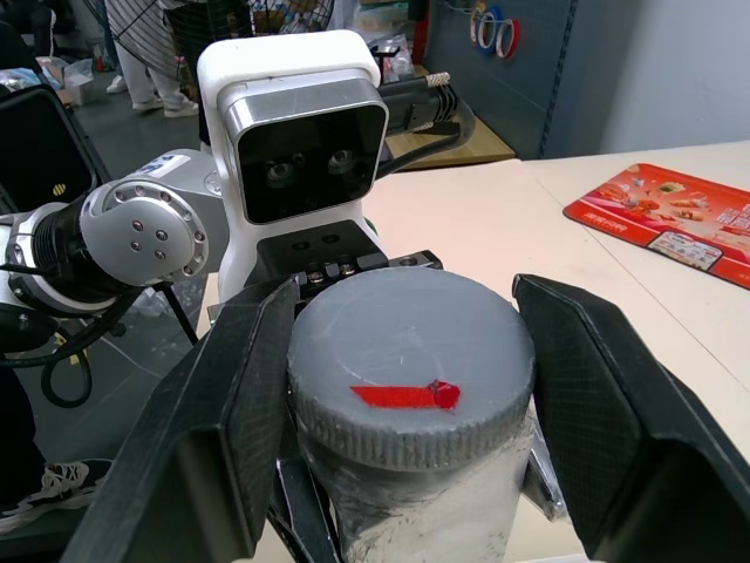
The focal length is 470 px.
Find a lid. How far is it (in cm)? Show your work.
Location: (400, 329)
Endpoints: (290, 368), (532, 368)
Size in the image = 532 − 290 = 242 px
Real size ≈ 4.3 cm
Distance from the camera = focal length × real size ÷ size in the image = 470 × 4.3 ÷ 242 = 8.4 cm
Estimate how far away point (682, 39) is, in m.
0.863
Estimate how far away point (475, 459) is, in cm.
7.5
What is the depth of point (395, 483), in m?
0.076
